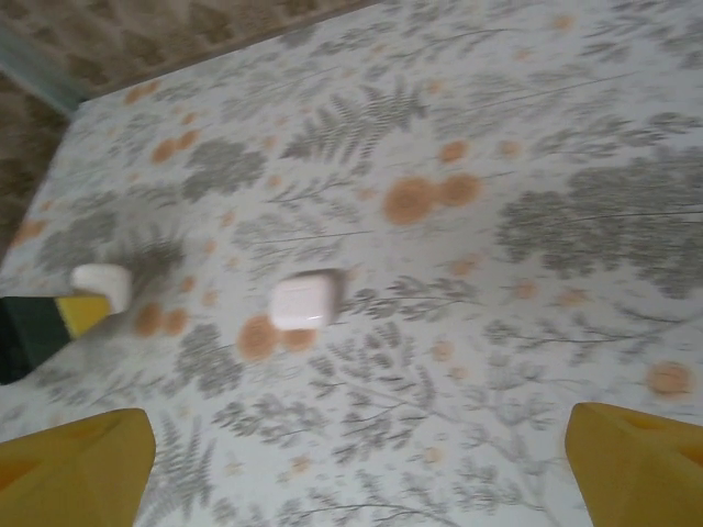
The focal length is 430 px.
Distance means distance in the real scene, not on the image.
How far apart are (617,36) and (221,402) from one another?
43.7 cm

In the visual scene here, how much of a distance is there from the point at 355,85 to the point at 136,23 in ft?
1.314

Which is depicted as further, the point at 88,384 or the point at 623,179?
the point at 88,384

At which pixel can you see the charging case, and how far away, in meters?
[304,299], 0.339 meters

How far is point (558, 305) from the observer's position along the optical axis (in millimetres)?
276

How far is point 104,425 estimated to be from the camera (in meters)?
0.081

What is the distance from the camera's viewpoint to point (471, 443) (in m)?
0.266

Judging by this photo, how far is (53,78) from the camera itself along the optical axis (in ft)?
2.427

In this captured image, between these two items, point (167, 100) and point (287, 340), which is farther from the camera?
point (167, 100)

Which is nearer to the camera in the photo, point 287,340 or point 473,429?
point 473,429

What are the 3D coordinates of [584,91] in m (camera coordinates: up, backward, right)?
(0.133, -0.329, 0.179)

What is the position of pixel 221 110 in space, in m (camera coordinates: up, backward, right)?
(0.192, -0.537, -0.168)

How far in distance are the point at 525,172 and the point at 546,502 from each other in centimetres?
22.1

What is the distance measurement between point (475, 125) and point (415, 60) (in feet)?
0.370

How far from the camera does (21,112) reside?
0.720 m

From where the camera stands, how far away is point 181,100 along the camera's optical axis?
23.22 inches

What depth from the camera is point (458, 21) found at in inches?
16.53

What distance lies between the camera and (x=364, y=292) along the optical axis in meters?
0.342
